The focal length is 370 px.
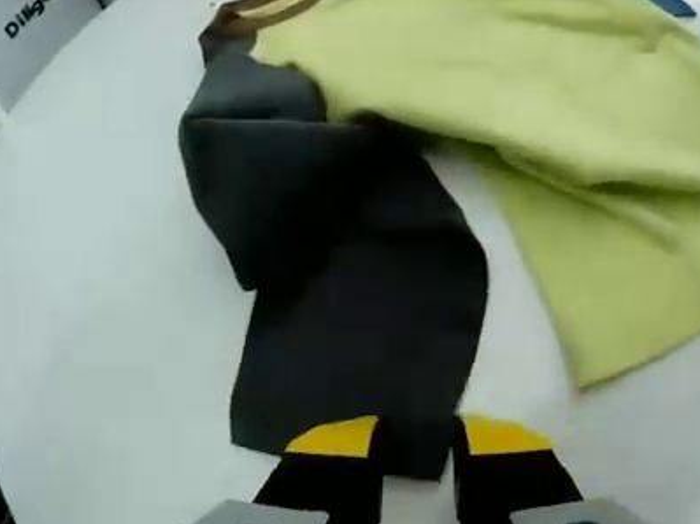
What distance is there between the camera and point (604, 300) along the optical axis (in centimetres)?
11.4

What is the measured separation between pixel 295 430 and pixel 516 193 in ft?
0.426

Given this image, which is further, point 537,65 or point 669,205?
point 537,65

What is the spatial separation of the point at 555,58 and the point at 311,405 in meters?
0.222

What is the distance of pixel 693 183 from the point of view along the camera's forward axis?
0.108 m

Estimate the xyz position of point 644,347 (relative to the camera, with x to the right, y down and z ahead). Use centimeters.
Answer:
(10.8, 3.4, 10.4)

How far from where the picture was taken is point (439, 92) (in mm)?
164

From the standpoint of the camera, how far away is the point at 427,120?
0.142m

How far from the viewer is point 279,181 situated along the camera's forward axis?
0.450 feet

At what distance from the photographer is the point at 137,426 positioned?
150 millimetres

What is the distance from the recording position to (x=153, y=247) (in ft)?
0.623

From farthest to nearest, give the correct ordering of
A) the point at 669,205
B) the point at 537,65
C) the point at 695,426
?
1. the point at 537,65
2. the point at 669,205
3. the point at 695,426

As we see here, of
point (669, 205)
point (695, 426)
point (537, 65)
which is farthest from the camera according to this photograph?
point (537, 65)

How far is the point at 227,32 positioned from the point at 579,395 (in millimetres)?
327

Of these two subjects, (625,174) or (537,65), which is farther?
(537,65)

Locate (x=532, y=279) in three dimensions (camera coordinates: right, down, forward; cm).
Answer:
(7.0, 0.7, 13.1)

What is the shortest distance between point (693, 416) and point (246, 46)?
13.68 inches

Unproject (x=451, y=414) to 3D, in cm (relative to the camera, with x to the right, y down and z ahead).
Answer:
(3.4, 5.3, 11.9)

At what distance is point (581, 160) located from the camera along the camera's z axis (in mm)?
118

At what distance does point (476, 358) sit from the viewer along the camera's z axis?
0.126 metres

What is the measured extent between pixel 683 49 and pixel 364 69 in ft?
0.760

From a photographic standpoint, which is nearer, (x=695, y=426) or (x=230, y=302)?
(x=695, y=426)

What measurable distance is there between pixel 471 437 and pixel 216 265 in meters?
0.135
